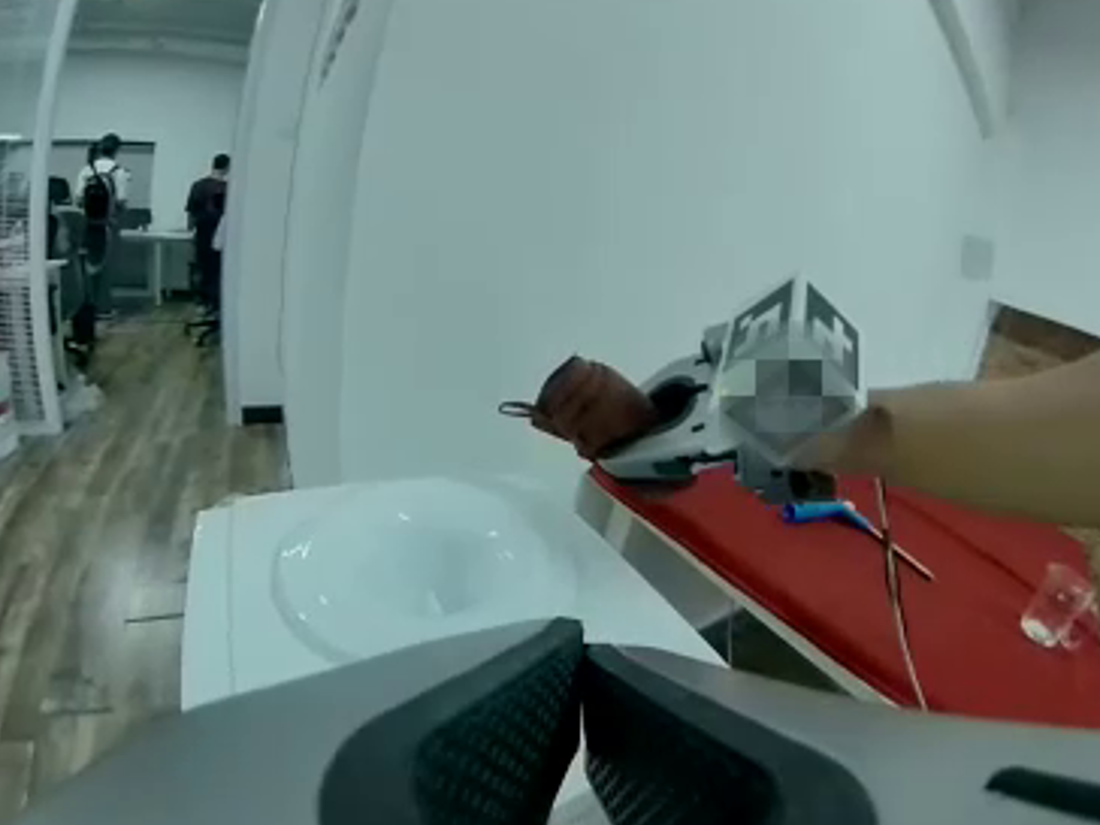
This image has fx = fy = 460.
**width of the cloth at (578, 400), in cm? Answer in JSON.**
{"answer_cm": 7.7}

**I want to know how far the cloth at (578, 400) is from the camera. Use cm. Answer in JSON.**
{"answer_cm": 33.1}

